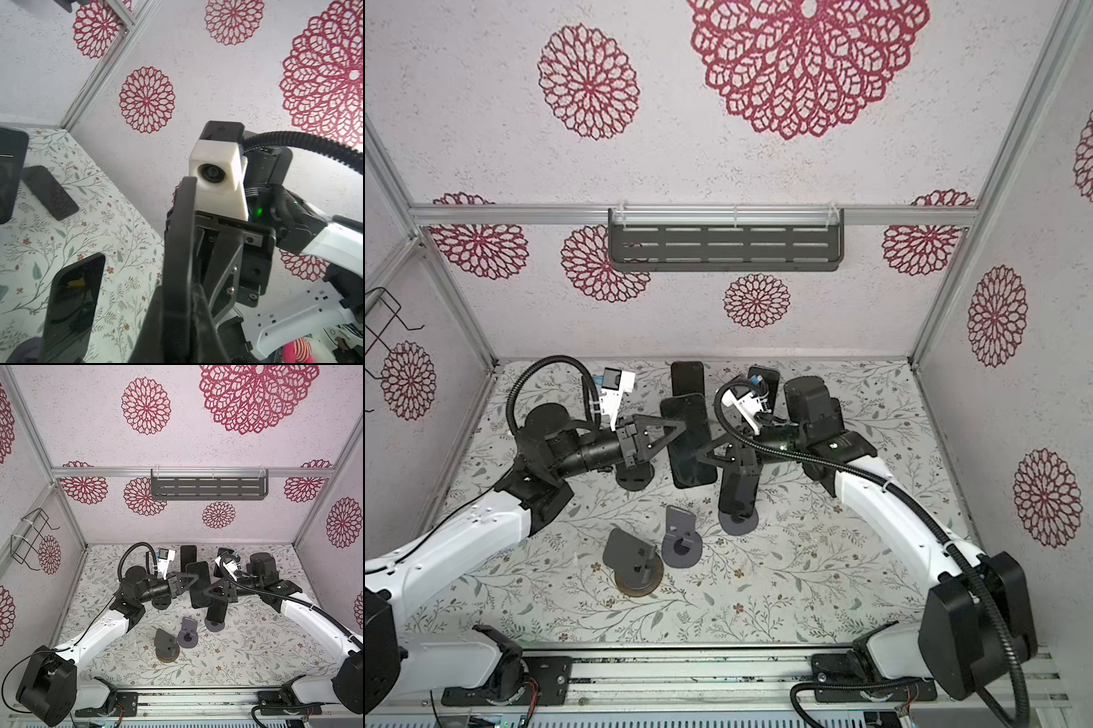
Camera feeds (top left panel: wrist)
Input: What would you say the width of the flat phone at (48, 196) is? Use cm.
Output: Looks like 6.6 cm.
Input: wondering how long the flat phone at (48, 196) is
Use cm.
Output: Around 15.1 cm long.
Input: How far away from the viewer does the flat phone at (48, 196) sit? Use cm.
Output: It's 48.3 cm away.
